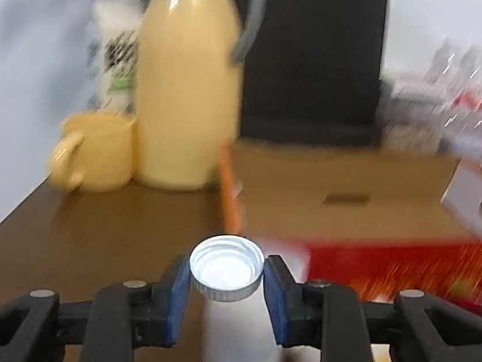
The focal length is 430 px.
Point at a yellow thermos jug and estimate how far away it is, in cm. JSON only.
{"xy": [194, 48], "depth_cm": 48.6}
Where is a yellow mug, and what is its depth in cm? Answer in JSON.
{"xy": [92, 156], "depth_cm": 49.9}
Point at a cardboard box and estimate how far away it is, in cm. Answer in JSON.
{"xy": [384, 223], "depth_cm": 47.9}
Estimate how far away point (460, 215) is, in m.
0.492
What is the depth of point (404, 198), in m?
0.533
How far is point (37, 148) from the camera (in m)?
0.811
